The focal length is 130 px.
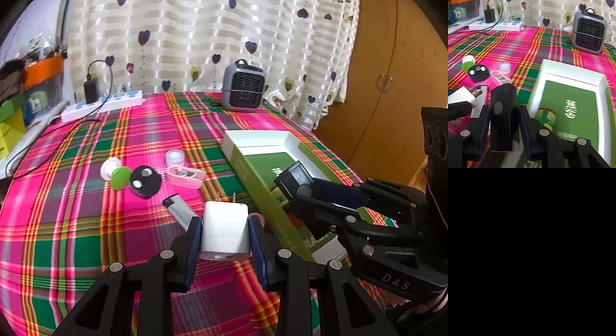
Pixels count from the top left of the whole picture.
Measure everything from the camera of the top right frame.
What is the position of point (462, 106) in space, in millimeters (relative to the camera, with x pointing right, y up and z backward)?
(-74, -26, -122)

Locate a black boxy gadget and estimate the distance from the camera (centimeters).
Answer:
[502,117], 10.7 centimeters

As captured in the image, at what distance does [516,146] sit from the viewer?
0.101 metres

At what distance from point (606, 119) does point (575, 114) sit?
0.209 ft

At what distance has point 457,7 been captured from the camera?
1.921ft

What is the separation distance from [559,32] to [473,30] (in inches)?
15.66

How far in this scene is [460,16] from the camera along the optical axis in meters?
0.632

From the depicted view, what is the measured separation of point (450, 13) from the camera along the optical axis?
579 millimetres

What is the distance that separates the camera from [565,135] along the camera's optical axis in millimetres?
181

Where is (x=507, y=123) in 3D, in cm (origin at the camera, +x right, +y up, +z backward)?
(-2.0, -3.4, -10.3)

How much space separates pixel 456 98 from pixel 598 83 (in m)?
0.283

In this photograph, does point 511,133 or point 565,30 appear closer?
point 511,133

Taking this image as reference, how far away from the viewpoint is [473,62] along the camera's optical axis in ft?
0.910

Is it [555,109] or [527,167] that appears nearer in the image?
[527,167]

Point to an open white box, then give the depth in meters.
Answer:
(604,83), 0.243 meters

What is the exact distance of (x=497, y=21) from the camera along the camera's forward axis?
0.525 metres

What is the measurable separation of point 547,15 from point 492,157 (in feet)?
2.266

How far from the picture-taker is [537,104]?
22.1 centimetres

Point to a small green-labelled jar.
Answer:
(545, 117)

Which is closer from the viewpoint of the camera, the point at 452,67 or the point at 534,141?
the point at 534,141
